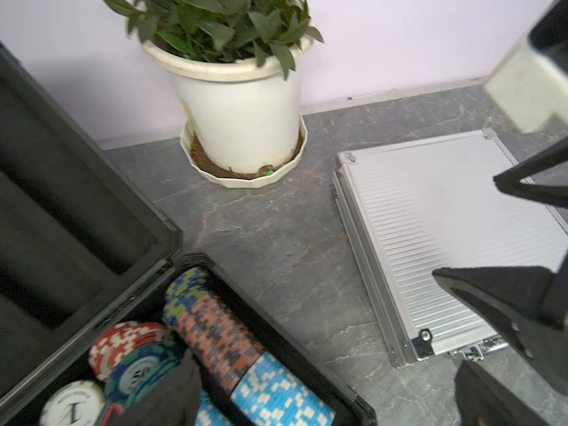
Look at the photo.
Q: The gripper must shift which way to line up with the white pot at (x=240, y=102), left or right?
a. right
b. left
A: b
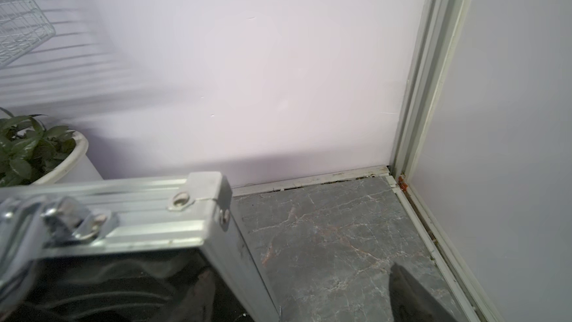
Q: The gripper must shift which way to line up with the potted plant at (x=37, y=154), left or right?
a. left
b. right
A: a
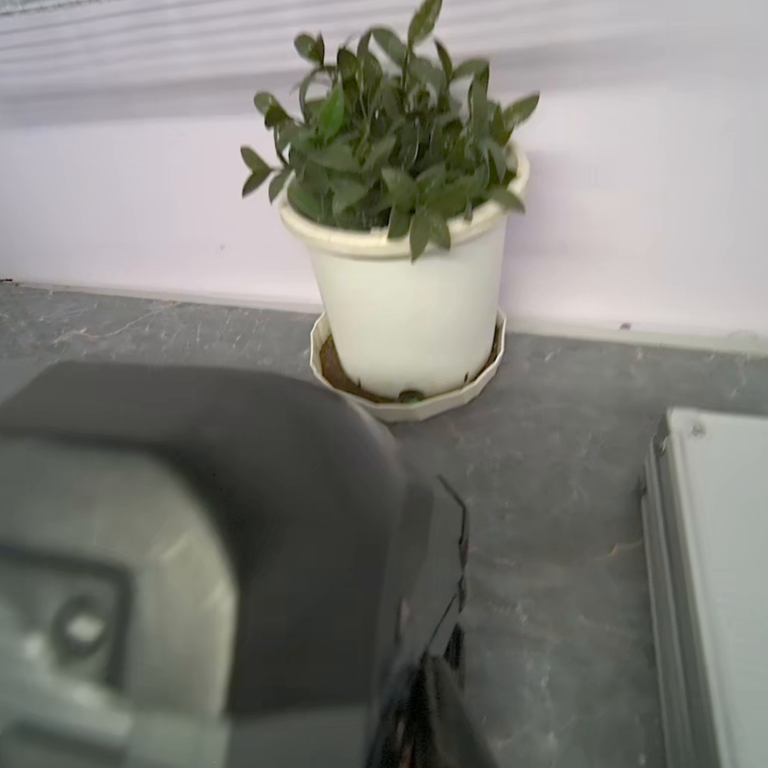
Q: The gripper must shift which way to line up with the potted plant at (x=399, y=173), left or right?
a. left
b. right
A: b
